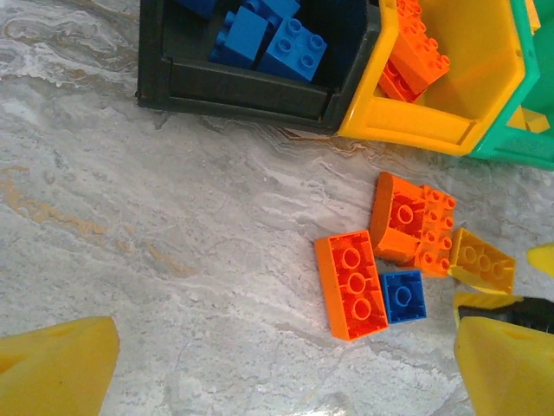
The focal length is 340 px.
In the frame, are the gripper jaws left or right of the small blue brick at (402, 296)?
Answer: Left.
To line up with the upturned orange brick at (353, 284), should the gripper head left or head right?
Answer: Right.
